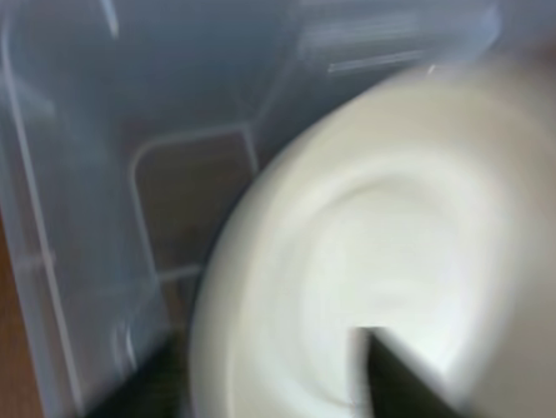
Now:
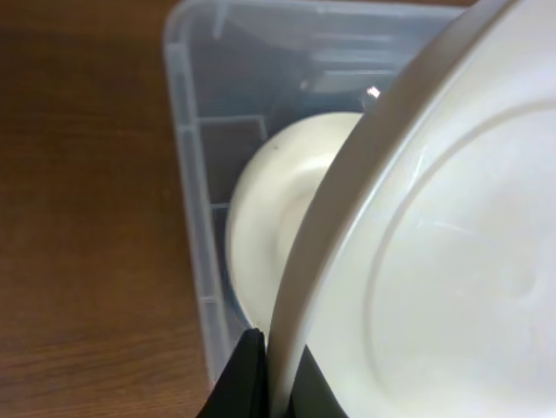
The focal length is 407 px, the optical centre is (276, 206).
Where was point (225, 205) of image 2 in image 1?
[196, 269]
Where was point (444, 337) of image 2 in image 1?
out of view
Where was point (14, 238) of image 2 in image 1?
out of view
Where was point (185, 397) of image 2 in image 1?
out of view
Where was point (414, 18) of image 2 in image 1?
out of view
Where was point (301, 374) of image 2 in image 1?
on the gripper
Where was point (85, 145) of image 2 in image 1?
out of view
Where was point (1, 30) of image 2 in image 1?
out of view
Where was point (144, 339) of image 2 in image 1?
out of view
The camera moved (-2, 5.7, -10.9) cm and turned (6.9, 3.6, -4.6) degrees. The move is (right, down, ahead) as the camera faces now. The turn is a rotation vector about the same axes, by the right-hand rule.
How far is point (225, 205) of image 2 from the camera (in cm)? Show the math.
Same point in image 1: (196, 269)
Lens distortion: small
Without the rotation = (196, 269) rotated by (-6.9, -3.6, 4.6) degrees = (160, 314)
Parallax in y = 314 - 205 = 109 px
Pixels from centre = 314 - 206 = 108 px
Depth = (focal length · move down - pixels from centre · move ahead) / parallax = (407 · 5.7 - 108 · (-10.9)) / 109 = (2319.9 - (-1177.2)) / 109 = 3497.1 / 109 = 32.1 cm
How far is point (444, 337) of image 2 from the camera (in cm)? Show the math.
Same point in image 1: out of view, so can't triangulate
Estimated depth ≈ 12.9 cm
